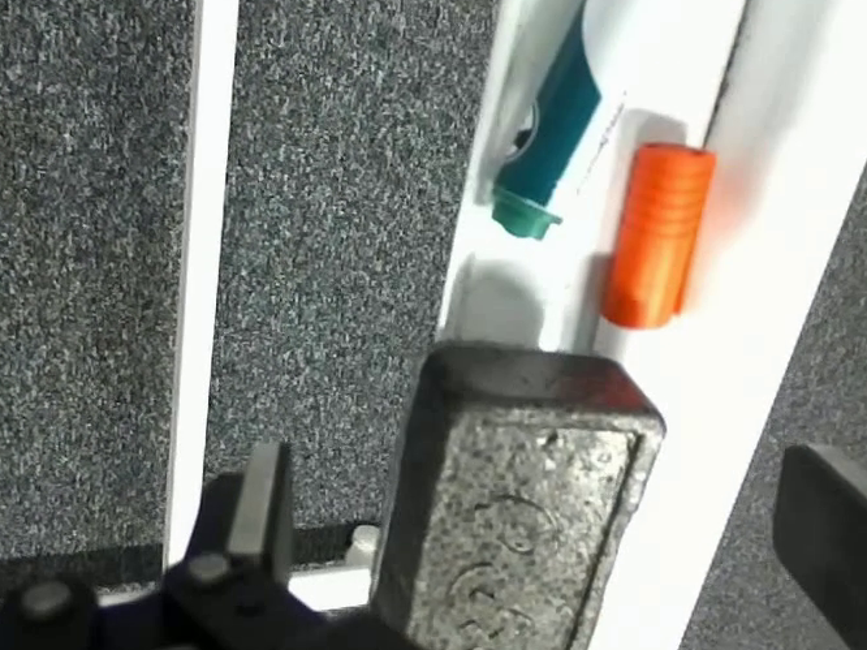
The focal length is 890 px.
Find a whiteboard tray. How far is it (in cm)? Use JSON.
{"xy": [721, 417], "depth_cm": 22.9}
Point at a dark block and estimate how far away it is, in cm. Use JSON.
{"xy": [518, 529], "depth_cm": 19.9}
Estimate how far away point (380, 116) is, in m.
1.02
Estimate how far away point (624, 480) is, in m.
0.20
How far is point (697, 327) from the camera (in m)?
0.22
